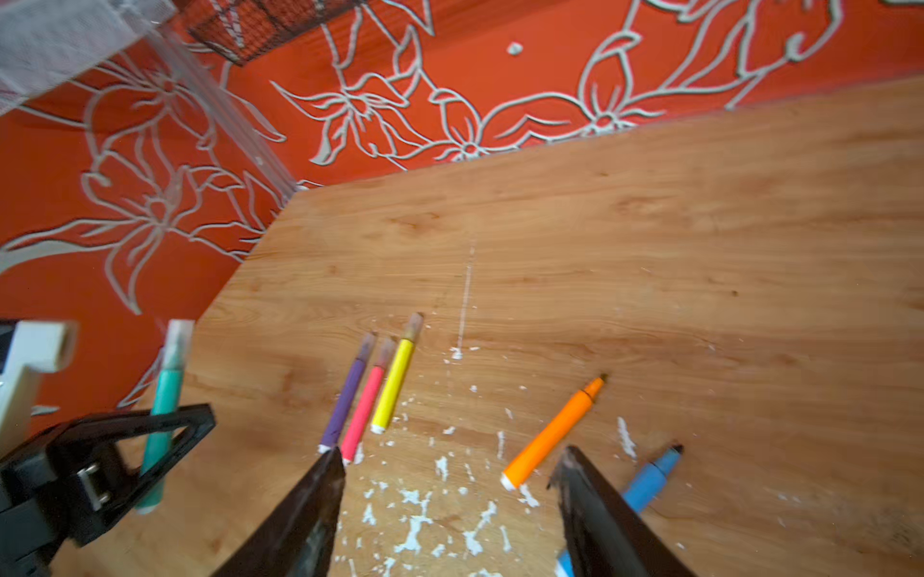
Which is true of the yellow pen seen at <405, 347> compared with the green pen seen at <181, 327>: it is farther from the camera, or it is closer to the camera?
Farther.

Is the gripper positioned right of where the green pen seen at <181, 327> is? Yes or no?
Yes.

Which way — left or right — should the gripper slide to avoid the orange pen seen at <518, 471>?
Left.

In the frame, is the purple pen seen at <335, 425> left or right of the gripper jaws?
Left.

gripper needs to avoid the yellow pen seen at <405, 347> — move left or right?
Right.

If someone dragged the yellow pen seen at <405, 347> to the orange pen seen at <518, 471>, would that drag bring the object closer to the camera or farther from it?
Closer.

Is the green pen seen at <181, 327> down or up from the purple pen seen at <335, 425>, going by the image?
Up.

